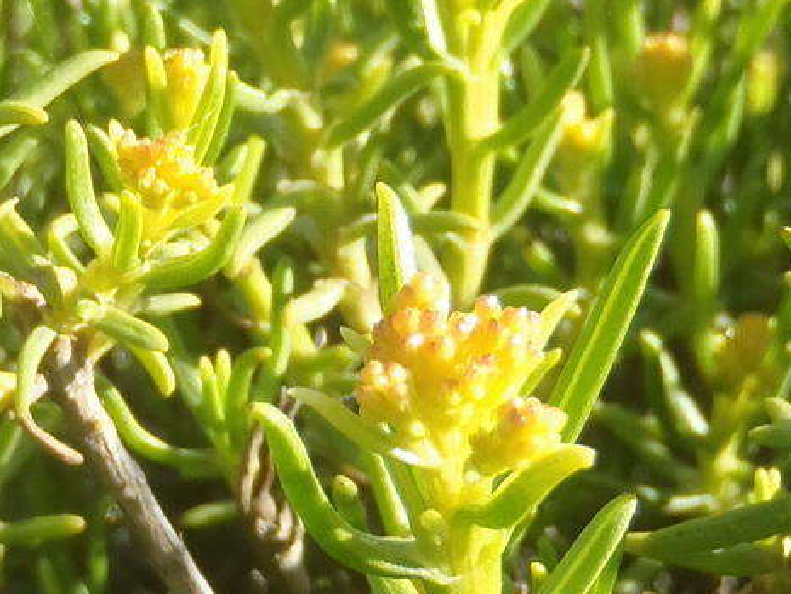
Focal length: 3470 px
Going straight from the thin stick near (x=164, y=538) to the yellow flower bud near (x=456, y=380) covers 5.4 centimetres.
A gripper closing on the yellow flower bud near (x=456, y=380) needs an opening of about 1.4 centimetres.
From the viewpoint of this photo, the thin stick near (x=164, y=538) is 28.0 centimetres away.
